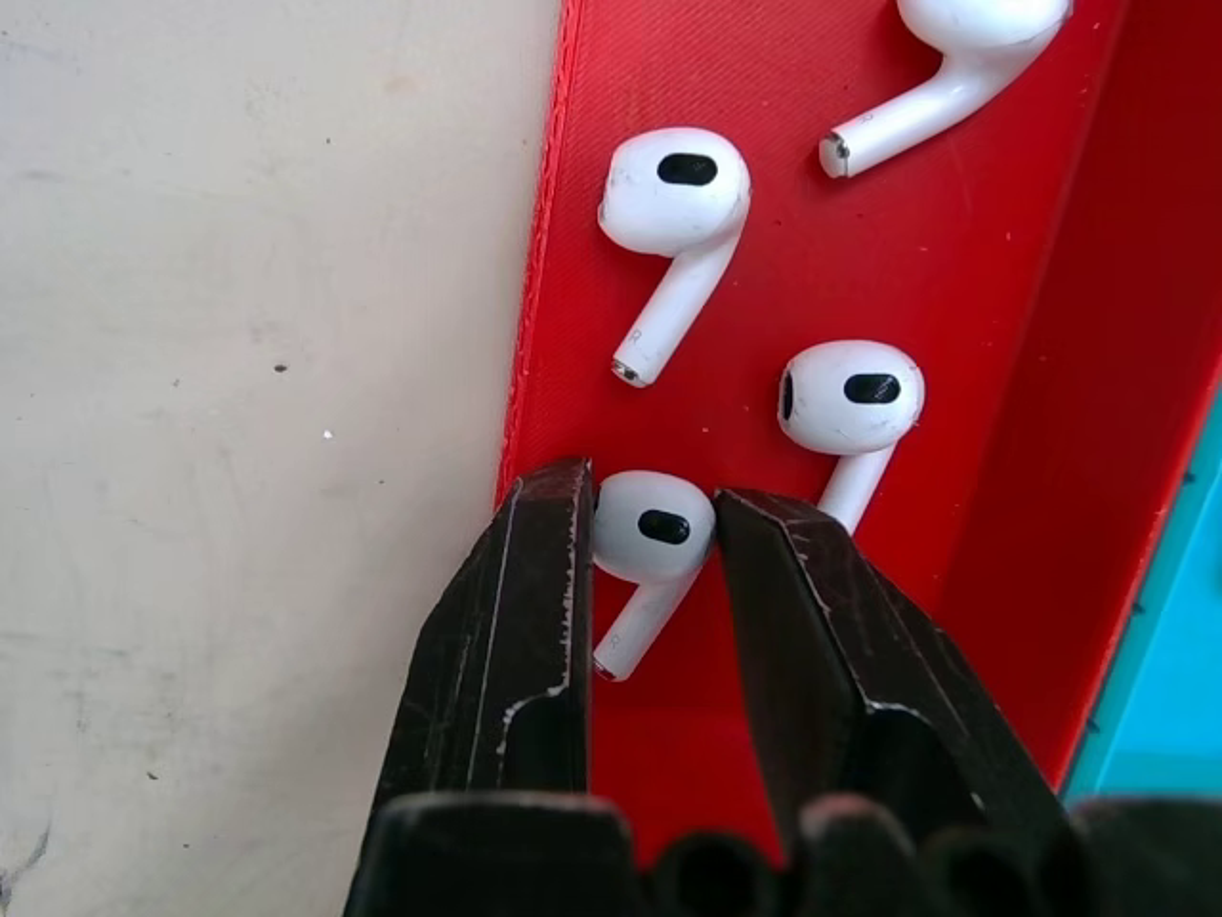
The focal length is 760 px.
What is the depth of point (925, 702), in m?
0.06
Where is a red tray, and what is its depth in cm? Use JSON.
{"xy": [1033, 253], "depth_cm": 10.2}
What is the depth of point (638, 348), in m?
0.10
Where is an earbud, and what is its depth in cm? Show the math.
Pixel: (676, 199)
Opposite edges: (630, 382), (693, 128)
Size in the image = sqrt((693 - 630)**2 + (382 - 128)**2) = 262 px
Real size ~ 3.1 cm
Distance from the camera = focal length * real size / size in the image = 760 * 3.1 / 262 = 9.0 cm
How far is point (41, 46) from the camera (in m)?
0.09
